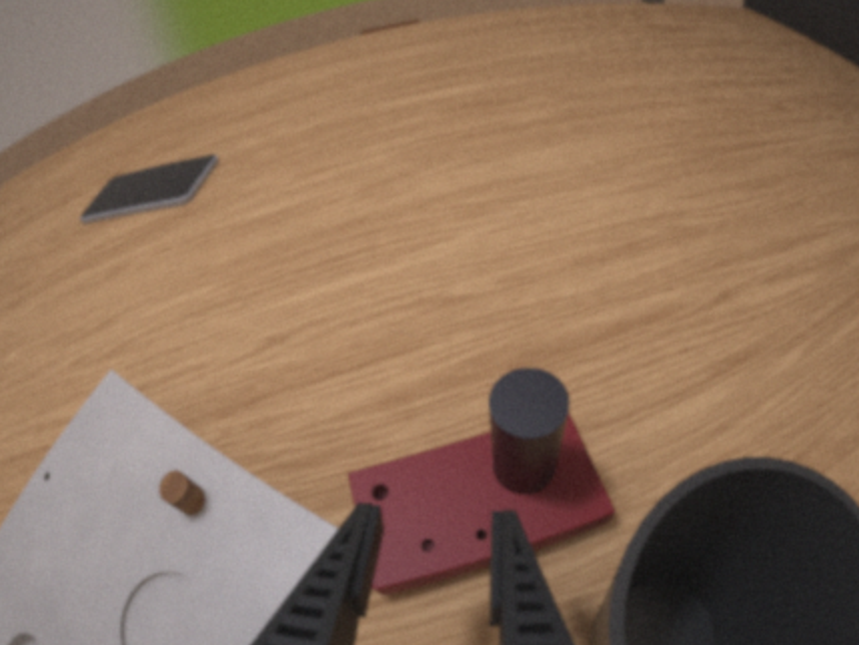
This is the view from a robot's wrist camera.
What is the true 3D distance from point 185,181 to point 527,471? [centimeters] 37 centimeters
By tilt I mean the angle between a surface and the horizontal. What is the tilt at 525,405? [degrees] 0 degrees
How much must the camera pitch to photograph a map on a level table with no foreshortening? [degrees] 41 degrees
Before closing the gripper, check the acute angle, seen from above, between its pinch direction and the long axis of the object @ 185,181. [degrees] 0 degrees
